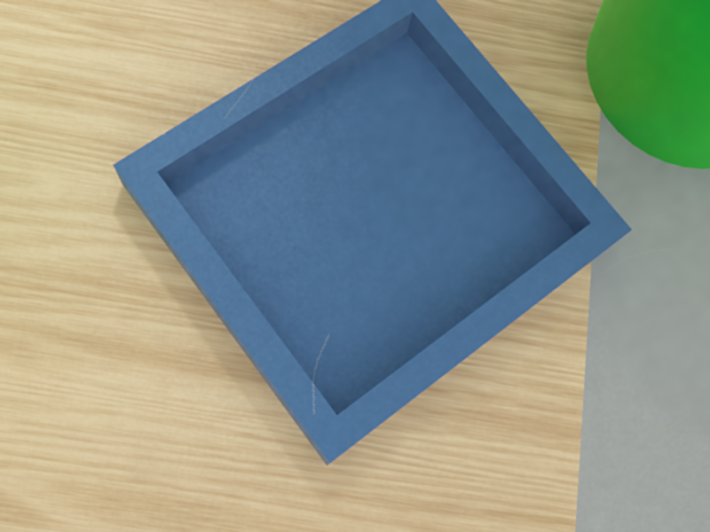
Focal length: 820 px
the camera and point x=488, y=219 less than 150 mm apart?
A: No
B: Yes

A: No

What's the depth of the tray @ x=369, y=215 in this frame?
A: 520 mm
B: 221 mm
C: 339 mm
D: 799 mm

B: 221 mm

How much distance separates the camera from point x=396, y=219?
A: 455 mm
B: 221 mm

B: 221 mm

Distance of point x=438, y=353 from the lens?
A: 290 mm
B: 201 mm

B: 201 mm

